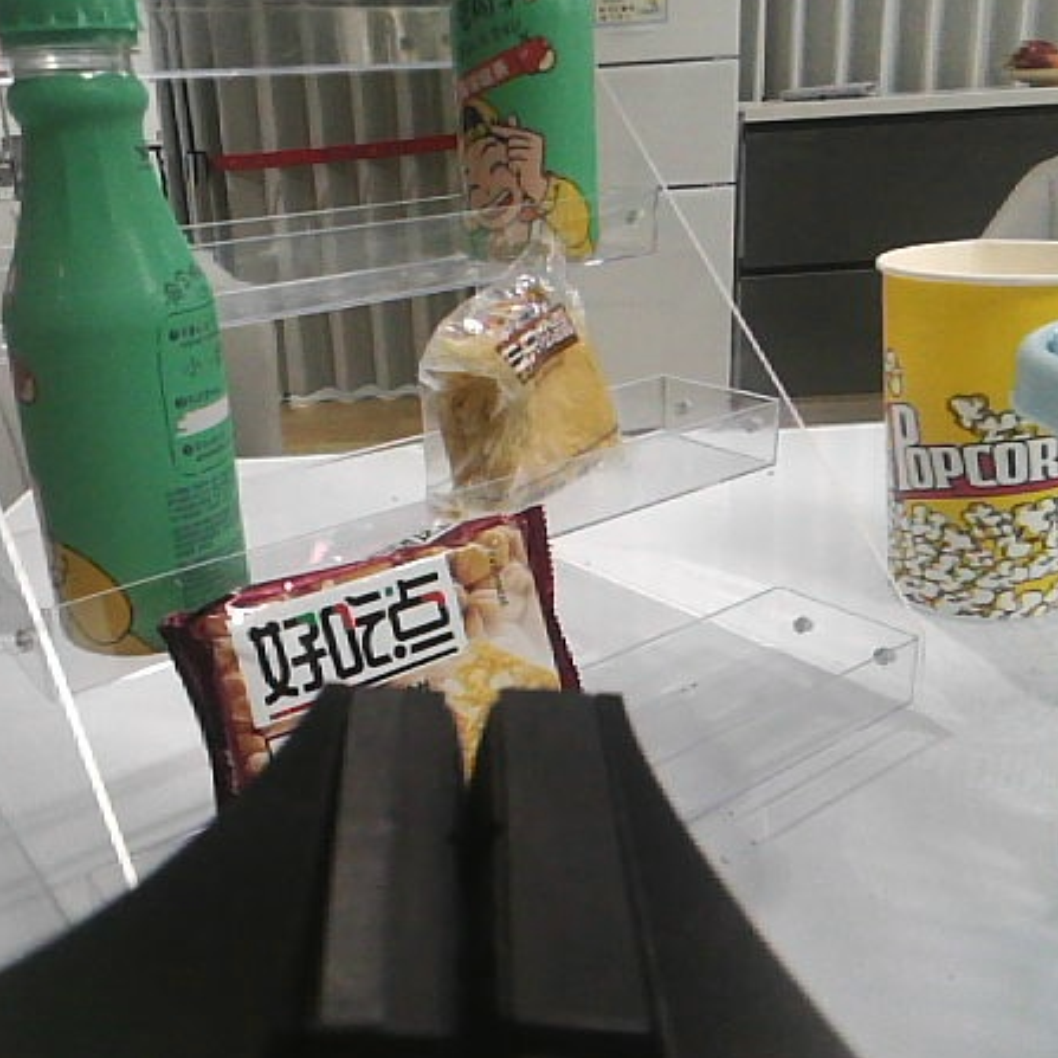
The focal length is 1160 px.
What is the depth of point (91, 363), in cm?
35.0
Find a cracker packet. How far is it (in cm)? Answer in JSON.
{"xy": [389, 644], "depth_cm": 37.3}
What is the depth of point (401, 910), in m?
0.081
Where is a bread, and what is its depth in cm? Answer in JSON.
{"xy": [519, 396], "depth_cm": 45.2}
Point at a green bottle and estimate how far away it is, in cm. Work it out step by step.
Location: (119, 349)
Opposite edges: (3, 333), (216, 305)
Apparent span = √((216 − 3)² + (333 − 305)²) = 215 px
Actual span ≈ 6.4 cm
Depth = focal length × actual span / apparent span = 1160 × 6.4 / 215 = 34.5 cm
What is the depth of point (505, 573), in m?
0.403
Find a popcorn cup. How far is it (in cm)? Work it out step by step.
Location: (992, 429)
Opposite edges: (1013, 240), (1013, 616)
Apparent span = 616 − 240 = 376 px
Actual span ≈ 19.3 cm
Depth = focal length × actual span / apparent span = 1160 × 19.3 / 376 = 59.5 cm
